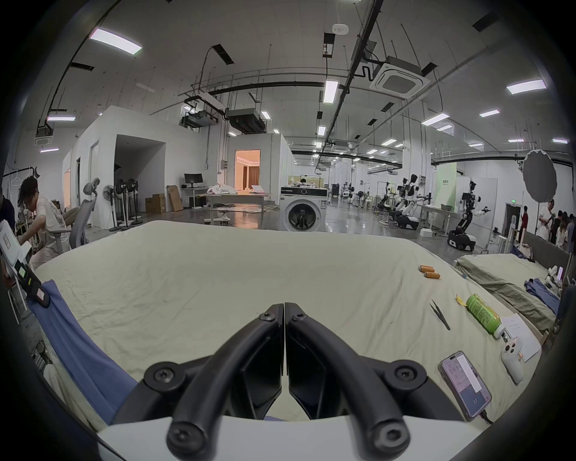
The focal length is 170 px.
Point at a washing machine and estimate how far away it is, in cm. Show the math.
Pixel: (302, 205)
Opposite edges: (279, 207), (325, 210)
Size in pixels = √((325 - 279)² + (210 - 207)²) = 46 px
Physical size ≈ 57.9 cm
Distance = focal length × physical size / size in pixels = 170 × 57.9 / 46 = 214.0 cm
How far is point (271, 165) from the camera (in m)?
6.693
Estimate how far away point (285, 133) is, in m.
8.414
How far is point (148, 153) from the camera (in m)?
4.205
